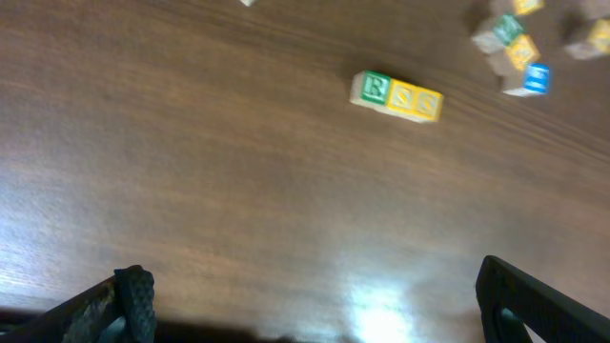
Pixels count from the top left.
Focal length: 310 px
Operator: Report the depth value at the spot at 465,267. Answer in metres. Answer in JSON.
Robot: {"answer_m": 0.401}
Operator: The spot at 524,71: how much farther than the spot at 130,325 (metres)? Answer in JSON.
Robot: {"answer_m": 0.272}
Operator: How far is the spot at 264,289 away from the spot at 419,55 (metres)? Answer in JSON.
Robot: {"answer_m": 0.321}
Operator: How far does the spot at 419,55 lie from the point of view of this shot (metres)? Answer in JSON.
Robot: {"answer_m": 0.357}
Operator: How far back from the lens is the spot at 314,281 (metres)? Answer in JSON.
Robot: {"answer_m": 0.360}
